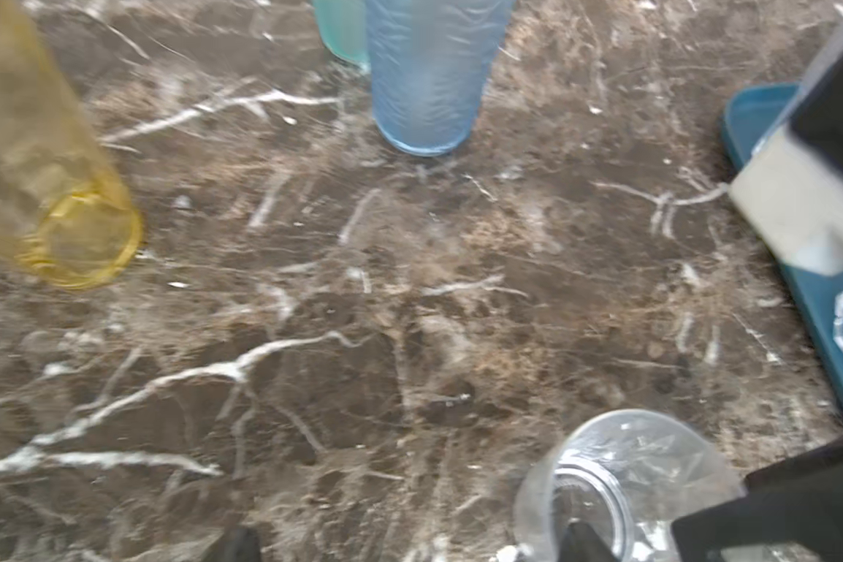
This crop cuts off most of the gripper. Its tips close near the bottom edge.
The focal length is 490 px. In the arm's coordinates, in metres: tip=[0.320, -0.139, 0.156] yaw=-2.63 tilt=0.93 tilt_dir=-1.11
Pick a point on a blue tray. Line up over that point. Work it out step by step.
Blue tray: pixel (749, 113)
Where the gripper would land: (385, 542)
Offset right in the image ≈ 0.246 m
Offset up in the image ≈ 0.245 m
Image right, in the arm's axes = (cos(yaw), sin(yaw)) = (cos(-2.63), sin(-2.63)) = (-0.872, -0.490)
Image up, in the arm's axes = (-sin(yaw), cos(yaw)) = (0.490, -0.872)
Move = offset right * image right + offset up * image up = 0.246 * (-0.872, -0.490) + 0.245 * (0.490, -0.872) = (-0.094, -0.334) m
New position = tip + move = (0.320, -0.139) + (-0.094, -0.334) = (0.226, -0.473) m
Distance to move = sqrt((-0.094)^2 + (-0.334)^2) = 0.347 m
Lined up to begin with (within 0.02 m)? 0.347 >= 0.02, so no
